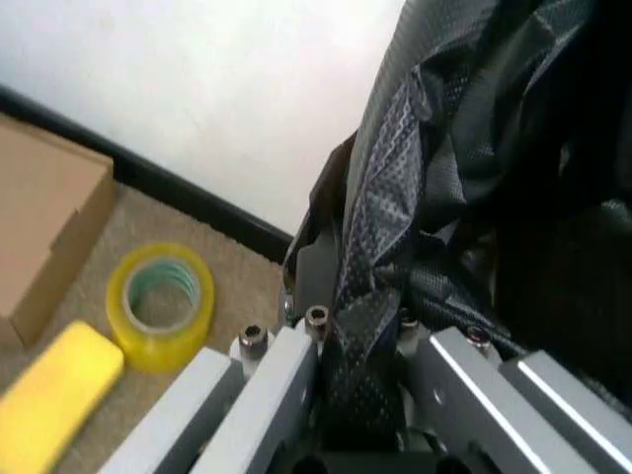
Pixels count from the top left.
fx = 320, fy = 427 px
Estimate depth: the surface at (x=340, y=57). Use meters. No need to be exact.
0.34 meters

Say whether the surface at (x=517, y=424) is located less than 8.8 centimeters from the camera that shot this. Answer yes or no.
yes

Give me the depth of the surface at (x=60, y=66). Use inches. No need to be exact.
16 inches

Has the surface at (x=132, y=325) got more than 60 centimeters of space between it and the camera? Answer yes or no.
no

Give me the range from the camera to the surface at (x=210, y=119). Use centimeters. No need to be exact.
41 centimeters

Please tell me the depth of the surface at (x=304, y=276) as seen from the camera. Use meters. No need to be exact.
0.12 meters

